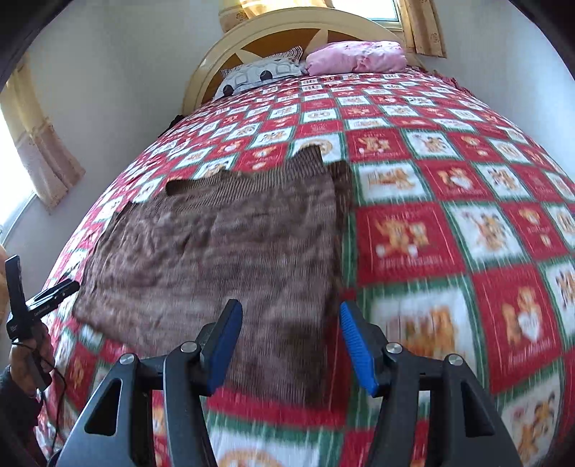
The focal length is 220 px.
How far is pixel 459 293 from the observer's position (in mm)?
123

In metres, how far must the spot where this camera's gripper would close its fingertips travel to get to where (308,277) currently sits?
0.033

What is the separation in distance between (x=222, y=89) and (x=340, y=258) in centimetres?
147.6

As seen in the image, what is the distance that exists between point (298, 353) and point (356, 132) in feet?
1.118

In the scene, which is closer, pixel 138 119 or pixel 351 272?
pixel 351 272

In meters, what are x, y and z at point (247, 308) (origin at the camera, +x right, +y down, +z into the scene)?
(-0.032, 0.045, 0.159)

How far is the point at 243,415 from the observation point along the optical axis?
0.108 m

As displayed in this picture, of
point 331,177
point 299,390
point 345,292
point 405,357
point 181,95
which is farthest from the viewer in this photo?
point 181,95

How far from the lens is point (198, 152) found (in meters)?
0.458

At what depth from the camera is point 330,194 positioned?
0.203 metres

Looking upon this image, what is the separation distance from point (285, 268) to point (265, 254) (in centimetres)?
2.6

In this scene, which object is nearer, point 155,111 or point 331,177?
point 331,177

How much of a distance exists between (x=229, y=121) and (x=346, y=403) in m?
0.755

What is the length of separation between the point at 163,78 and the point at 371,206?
6.765 ft

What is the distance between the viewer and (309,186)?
0.722 ft

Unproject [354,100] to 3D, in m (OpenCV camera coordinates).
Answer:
(0.168, -0.380, 0.464)

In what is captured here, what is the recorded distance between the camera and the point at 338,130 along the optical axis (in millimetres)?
344

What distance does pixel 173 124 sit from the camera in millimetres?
1463

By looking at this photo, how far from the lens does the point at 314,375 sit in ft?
0.371

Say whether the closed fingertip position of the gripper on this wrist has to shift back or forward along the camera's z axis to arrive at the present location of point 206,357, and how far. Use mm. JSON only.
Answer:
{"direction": "back", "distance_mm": 61}

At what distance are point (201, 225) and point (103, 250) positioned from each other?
230mm

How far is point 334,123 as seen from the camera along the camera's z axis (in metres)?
0.382

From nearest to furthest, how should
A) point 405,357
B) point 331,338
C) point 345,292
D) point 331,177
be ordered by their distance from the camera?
1. point 405,357
2. point 331,338
3. point 345,292
4. point 331,177

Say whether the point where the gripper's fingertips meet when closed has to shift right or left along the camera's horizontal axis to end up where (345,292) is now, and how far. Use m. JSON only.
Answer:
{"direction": "right", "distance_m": 0.039}

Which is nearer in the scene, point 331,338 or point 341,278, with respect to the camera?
point 331,338

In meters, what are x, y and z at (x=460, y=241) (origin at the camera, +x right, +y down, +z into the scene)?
(0.151, -0.005, 0.152)

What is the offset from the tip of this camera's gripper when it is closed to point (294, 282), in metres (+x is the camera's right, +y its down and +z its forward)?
(0.003, -0.011, 0.028)
